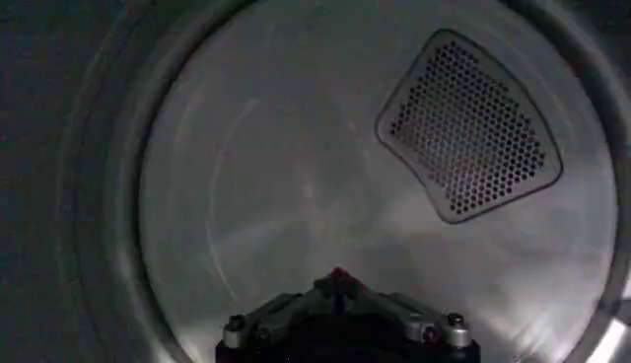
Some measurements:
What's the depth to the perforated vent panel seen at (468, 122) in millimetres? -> About 214 mm.
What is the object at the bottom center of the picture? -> The robot's gripper
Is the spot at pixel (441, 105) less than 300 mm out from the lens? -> Yep.
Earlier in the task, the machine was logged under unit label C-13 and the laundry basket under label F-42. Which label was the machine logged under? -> C-13
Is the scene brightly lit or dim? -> The scene is dim, with a few brighter reflections near the bottom edges.
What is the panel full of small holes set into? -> It is set into the round grey metal back wall.
